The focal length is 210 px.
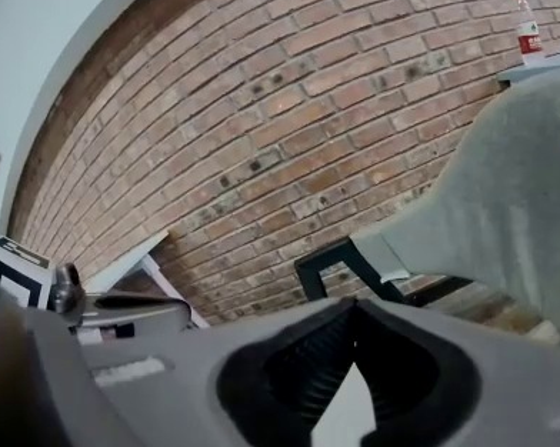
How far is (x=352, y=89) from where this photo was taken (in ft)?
1.522

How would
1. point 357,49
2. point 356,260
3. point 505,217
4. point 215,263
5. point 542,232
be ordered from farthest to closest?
point 215,263, point 357,49, point 356,260, point 505,217, point 542,232

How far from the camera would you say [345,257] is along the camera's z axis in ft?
1.174

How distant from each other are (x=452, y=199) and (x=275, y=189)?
1.599 ft

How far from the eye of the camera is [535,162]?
97mm

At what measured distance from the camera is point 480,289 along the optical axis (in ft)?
1.957

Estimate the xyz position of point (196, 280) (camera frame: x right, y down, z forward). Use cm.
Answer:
(-33.0, 22.3, 87.4)

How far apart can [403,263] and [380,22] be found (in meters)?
0.586

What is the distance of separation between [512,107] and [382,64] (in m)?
0.437

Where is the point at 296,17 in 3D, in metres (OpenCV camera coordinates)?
(0.002, -0.512, 0.412)

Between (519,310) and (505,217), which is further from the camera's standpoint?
(519,310)

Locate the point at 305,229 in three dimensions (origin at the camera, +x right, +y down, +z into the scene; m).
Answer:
(0.076, 0.018, 0.675)

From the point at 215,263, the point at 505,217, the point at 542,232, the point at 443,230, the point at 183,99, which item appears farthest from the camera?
the point at 215,263

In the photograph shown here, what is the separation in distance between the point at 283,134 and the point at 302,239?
32.3cm

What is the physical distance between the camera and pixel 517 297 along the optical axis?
159mm

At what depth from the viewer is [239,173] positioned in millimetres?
635

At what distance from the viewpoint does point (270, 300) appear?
33.44 inches

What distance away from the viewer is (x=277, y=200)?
0.648m

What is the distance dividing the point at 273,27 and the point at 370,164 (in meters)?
0.455

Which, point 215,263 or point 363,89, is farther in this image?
point 215,263

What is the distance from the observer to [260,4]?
0.414 metres

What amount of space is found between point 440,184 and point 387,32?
0.470m

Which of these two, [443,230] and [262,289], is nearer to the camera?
[443,230]
